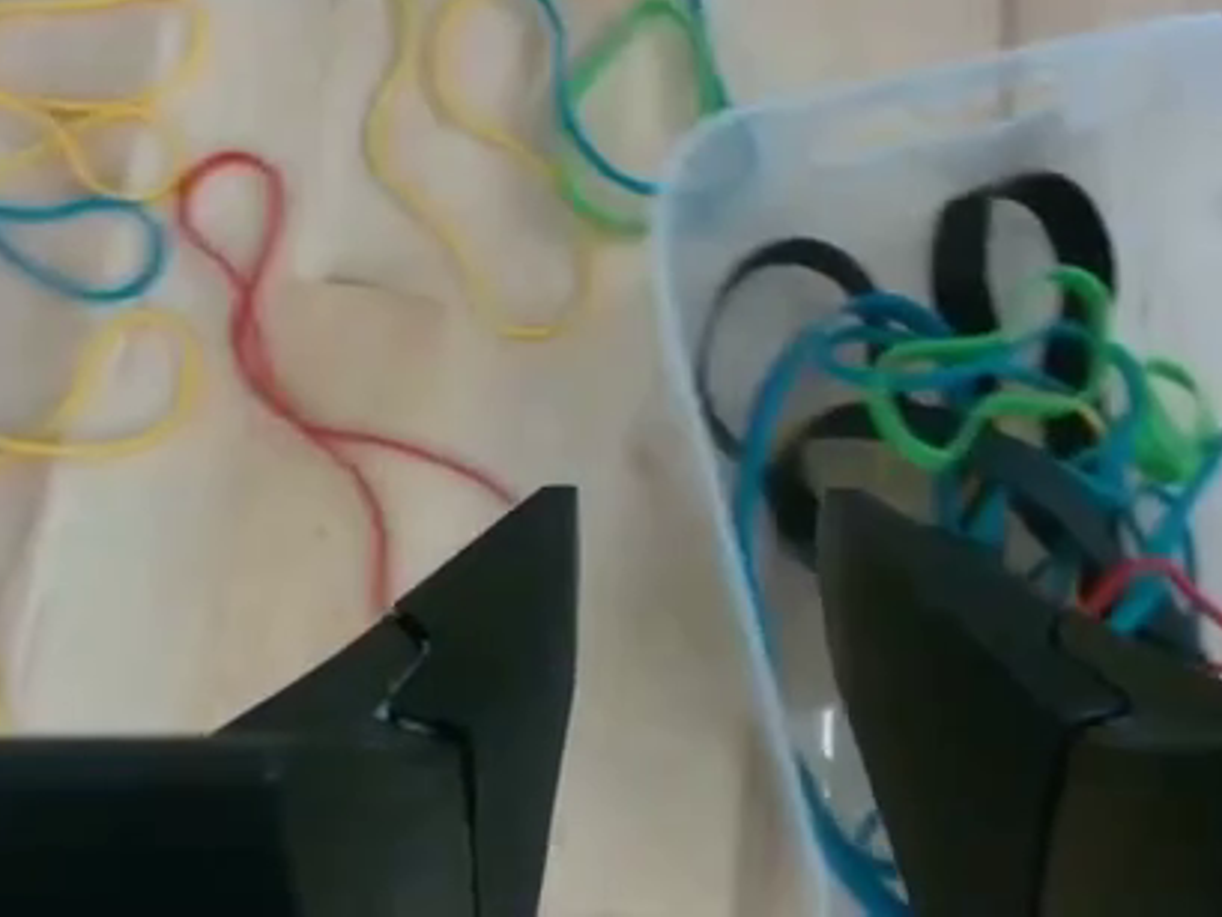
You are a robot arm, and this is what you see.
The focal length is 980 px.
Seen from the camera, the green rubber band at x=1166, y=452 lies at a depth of 22.7 centimetres.
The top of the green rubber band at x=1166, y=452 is 3.1 centimetres above the table.
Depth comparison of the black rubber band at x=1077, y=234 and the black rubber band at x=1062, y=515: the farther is the black rubber band at x=1077, y=234.
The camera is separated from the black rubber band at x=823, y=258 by 25.0 centimetres.
